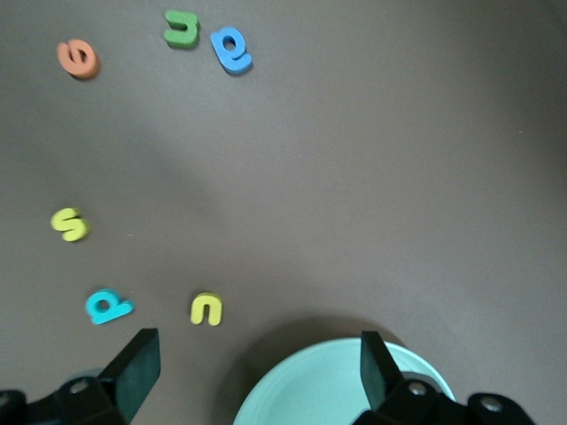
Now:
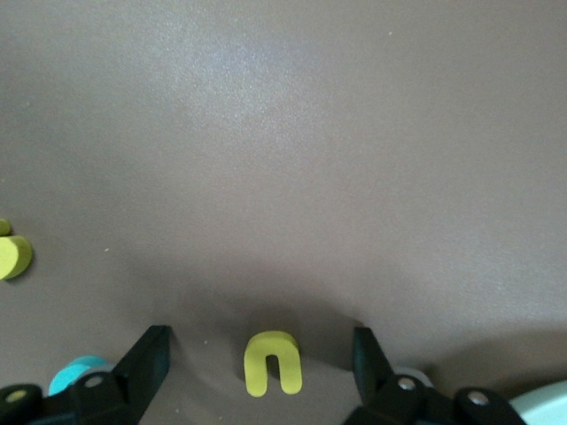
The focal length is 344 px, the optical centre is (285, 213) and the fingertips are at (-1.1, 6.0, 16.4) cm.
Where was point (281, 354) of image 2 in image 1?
[212, 305]
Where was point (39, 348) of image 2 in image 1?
[83, 280]
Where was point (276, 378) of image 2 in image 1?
[207, 316]
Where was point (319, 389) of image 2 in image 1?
[228, 325]
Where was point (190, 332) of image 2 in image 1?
[165, 287]
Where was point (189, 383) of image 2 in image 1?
[159, 315]
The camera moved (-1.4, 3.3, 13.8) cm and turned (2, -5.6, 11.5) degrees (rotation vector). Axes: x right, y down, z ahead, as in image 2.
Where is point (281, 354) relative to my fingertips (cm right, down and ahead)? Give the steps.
Match in image 1: (212, 305)
Lens distortion: small
With the camera's turn undone = (212, 305) rotated by (-2, 5.6, -11.5) degrees = (267, 326)
Parallax in y = 326 - 354 = -28 px
Pixels from centre = 326 - 213 = 113 px
Depth = (focal length * move down - pixels from centre * move ahead) / parallax = (344 * 3.3 - 113 * 13.8) / (-28) = (1135.2 - 1559.4) / (-28) = -424.2 / (-28) = 15.2 cm
Right of the camera = (x - centre x) * depth / focal length = (281 - 285) * 15.2 / 344 = -0.2 cm
Down from the camera = (y - centre y) * depth / focal length = (354 - 213) * 15.2 / 344 = 6.2 cm
Offset = (right, down, depth) - fingertips = (-0.2, 6.2, 15.2) - (-1.1, 6.0, 16.4) = (0.9, 0.2, -1.2) cm
Would closing now pinch that exact spot? yes
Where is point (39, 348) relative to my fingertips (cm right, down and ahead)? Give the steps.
Match in image 1: (83, 280)
Lens distortion: small
With the camera's turn undone = (83, 280) rotated by (-2, 5.6, -11.5) degrees = (142, 323)
Parallax in x = 142 - 39 = 103 px
Pixels from centre = 142 - 285 = -143 px
Depth = (focal length * move right - pixels from centre * move ahead) / parallax = (344 * (-1.4) - (-143) * 13.8) / 103 = (-481.6 - (-1973.4)) / 103 = 1491.8 / 103 = 14.5 cm
Right of the camera = (x - centre x) * depth / focal length = (39 - 285) * 14.5 / 344 = -10.4 cm
Down from the camera = (y - centre y) * depth / focal length = (348 - 213) * 14.5 / 344 = 5.7 cm
Offset = (right, down, depth) - fingertips = (-10.4, 5.7, 14.5) - (-1.1, 6.0, 16.4) = (-9.3, -0.3, -1.9) cm
Would closing now pinch that exact spot? no
